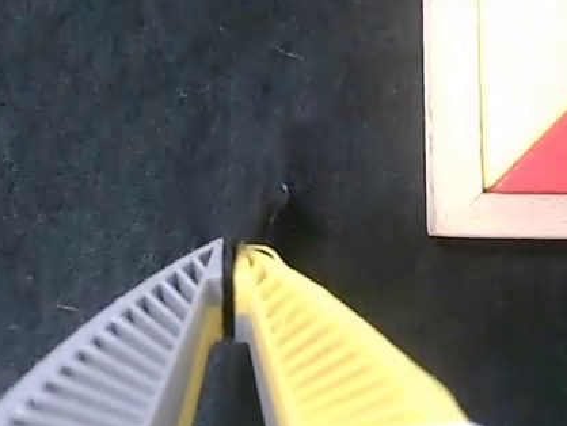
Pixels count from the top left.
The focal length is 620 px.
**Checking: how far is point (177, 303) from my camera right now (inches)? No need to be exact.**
About 4 inches

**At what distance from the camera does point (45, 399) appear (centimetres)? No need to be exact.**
About 9 centimetres

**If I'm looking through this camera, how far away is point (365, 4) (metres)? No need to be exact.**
About 0.14 metres

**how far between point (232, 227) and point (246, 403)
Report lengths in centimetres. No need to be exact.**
About 4 centimetres

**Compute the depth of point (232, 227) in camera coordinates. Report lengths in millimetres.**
About 142 millimetres

